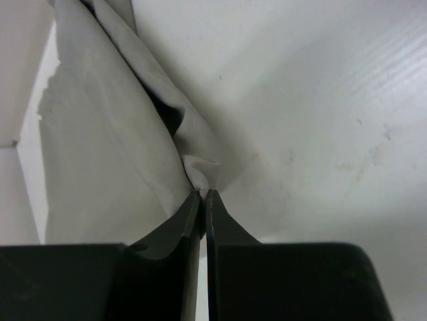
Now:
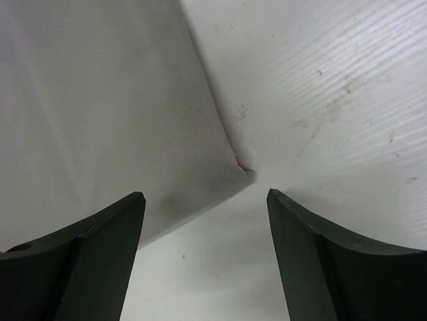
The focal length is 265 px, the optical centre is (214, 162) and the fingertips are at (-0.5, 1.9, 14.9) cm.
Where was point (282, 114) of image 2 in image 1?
[327, 158]
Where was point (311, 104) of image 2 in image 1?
[353, 149]
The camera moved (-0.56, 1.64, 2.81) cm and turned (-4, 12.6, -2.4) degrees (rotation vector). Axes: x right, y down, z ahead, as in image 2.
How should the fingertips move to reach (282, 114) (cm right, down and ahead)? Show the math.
Match in image 1: (327, 158)
Lens distortion: small
Corrected for the turn = (327, 158) rotated by (4, -12.6, 2.4) degrees = (264, 144)
Shift in y = 144 − 114 = 30 px
Pixels from centre = 144 − 162 = -18 px
Depth = (focal length × move down − pixels from centre × move ahead) / shift = (265 × 1.64 − (-18) × 2.81) / 30 = (434.6 − (-50.58)) / 30 = 485.18 / 30 = 16.2 cm
Right of the camera = (x − centre x) × depth / focal length = (282 − 214) × 16.2 / 265 = 4.2 cm
Down from the camera = (y − centre y) × depth / focal length = (114 − 162) × 16.2 / 265 = -2.9 cm
From the fingertips = (right, down, depth) − fingertips = (4.2, -2.9, 16.2) − (-0.5, 1.9, 14.9) = (4.7, -4.8, 1.3) cm
Between the fingers? no
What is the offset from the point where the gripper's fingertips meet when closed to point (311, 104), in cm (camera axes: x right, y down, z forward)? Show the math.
Match in image 1: (353, 149)
Lens distortion: small
Corrected for the turn = (353, 149) rotated by (4, -12.6, 2.4) degrees = (287, 136)
Shift in y = 136 − 104 = 32 px
Pixels from centre = 136 − 162 = -26 px
Depth = (focal length × move down − pixels from centre × move ahead) / shift = (265 × 1.64 − (-26) × 2.81) / 32 = (434.6 − (-73.06)) / 32 = 507.66 / 32 = 15.9 cm
Right of the camera = (x − centre x) × depth / focal length = (311 − 214) × 15.9 / 265 = 5.8 cm
Down from the camera = (y − centre y) × depth / focal length = (104 − 162) × 15.9 / 265 = -3.5 cm
From the fingertips = (right, down, depth) − fingertips = (5.8, -3.5, 15.9) − (-0.5, 1.9, 14.9) = (6.3, -5.4, 1.0) cm
Between the fingers? no
